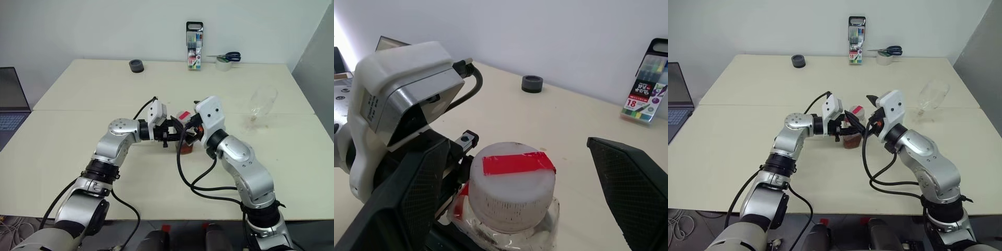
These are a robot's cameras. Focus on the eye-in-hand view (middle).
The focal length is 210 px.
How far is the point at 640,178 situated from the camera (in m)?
0.067

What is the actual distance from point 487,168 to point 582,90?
0.611 m

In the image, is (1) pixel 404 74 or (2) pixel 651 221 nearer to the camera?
(2) pixel 651 221

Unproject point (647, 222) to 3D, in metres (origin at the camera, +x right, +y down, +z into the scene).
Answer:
(0.046, 0.029, 0.063)

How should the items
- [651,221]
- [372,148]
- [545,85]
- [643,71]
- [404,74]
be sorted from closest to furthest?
[651,221]
[404,74]
[372,148]
[643,71]
[545,85]

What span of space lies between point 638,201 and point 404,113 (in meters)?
0.095

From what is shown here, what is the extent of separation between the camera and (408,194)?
0.061 meters

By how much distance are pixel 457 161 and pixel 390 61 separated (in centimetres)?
7.9

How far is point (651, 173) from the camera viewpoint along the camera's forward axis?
0.066m

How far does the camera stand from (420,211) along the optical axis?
0.223ft

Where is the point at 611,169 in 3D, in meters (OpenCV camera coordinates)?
(0.046, 0.018, 0.082)

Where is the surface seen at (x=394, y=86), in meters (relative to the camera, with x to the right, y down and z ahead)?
(-0.044, -0.017, 0.087)

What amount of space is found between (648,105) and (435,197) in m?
0.540

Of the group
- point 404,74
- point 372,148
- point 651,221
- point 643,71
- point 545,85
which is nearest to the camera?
point 651,221

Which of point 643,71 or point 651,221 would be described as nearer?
point 651,221

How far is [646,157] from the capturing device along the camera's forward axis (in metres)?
0.073

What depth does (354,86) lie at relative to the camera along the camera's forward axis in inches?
3.71

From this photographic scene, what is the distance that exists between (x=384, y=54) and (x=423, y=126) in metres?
0.052

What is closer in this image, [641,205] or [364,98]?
[641,205]

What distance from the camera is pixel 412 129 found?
0.118 metres

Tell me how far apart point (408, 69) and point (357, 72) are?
0.021m

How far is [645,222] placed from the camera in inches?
2.50

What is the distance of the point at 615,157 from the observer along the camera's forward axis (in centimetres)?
8.0
